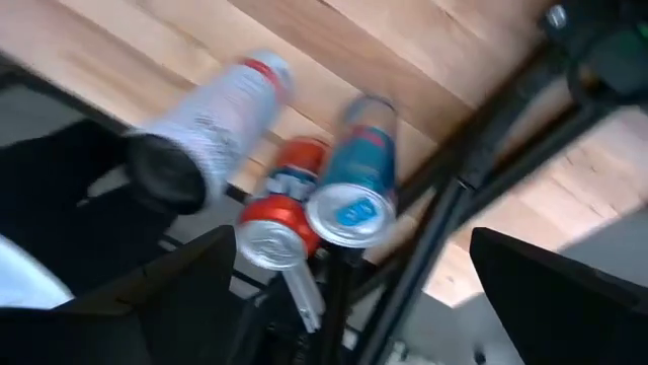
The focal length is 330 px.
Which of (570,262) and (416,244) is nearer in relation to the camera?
(570,262)

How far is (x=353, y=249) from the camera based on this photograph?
0.231 metres

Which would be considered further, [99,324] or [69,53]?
[69,53]

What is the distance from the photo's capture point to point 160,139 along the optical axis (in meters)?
0.169

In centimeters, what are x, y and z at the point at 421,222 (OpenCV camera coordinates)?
(7.2, 3.1, 25.9)

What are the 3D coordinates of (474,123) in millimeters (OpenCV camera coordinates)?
(120, -50, 272)

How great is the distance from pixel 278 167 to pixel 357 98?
3.71 inches

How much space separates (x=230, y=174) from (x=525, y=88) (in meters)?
0.218

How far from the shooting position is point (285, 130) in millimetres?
330

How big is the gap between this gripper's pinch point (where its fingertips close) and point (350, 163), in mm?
104

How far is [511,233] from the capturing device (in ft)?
1.151

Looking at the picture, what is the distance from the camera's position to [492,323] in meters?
0.458

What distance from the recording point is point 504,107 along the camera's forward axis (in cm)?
24.6

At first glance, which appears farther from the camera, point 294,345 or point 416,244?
point 294,345

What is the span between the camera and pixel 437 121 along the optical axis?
294 mm

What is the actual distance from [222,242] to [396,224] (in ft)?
0.959

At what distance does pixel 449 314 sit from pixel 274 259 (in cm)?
32.7

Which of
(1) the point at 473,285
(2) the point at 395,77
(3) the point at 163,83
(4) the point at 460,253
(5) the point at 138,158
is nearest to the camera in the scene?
(5) the point at 138,158

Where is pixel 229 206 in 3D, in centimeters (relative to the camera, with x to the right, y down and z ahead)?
(-12.8, 3.0, 41.6)

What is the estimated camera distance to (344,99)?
0.978 feet

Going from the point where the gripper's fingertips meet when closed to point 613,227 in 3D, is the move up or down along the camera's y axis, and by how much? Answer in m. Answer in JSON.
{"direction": "down", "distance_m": 0.026}

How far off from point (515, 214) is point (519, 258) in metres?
0.290

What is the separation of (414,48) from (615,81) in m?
0.137

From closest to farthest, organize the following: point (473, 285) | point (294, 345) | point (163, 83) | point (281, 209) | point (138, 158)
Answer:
1. point (138, 158)
2. point (281, 209)
3. point (163, 83)
4. point (473, 285)
5. point (294, 345)

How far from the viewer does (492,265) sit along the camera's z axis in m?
0.095

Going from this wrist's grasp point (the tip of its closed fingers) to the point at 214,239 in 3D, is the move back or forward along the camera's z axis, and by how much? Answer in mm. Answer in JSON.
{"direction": "back", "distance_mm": 18}

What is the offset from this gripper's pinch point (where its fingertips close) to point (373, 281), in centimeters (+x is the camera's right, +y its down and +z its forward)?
(4.4, 10.5, 30.2)
